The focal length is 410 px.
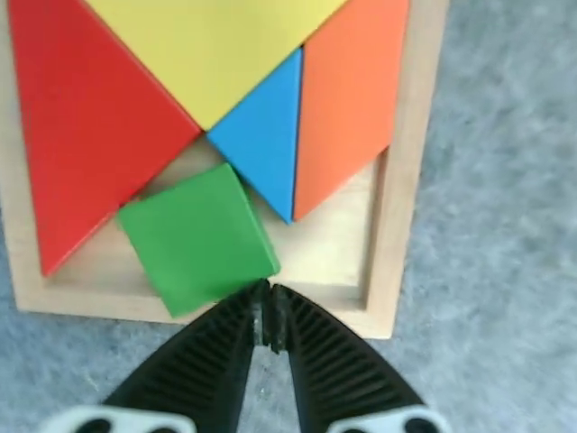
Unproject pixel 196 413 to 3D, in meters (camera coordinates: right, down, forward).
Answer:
(-0.020, 0.038, 0.078)

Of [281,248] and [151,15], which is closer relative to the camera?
[151,15]

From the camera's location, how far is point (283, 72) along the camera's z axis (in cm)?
10.5

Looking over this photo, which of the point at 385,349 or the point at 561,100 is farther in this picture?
the point at 385,349

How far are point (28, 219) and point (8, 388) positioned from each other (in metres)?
0.074

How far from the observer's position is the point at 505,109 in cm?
11.5

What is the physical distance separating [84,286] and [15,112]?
2.17 inches

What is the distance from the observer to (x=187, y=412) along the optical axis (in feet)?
0.255

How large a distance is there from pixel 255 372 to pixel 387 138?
92 mm

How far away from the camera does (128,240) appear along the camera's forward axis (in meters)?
0.128

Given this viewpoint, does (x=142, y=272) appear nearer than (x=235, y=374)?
No

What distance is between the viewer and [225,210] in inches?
4.58

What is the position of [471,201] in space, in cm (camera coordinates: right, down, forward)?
(5.2, -0.5, 12.4)

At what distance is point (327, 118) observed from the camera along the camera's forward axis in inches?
4.26

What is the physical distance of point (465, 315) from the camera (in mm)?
136

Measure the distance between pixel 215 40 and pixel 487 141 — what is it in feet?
0.264

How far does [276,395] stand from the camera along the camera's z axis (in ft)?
0.483

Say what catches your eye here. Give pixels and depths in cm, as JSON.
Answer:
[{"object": "green square", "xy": [194, 238], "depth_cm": 11.9}, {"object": "square wooden tray", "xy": [403, 180], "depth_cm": 11.5}, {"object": "blue triangle", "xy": [266, 145], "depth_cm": 11.0}, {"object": "yellow triangle", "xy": [208, 46], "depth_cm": 10.3}, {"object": "red triangle", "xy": [86, 135], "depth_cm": 11.0}]
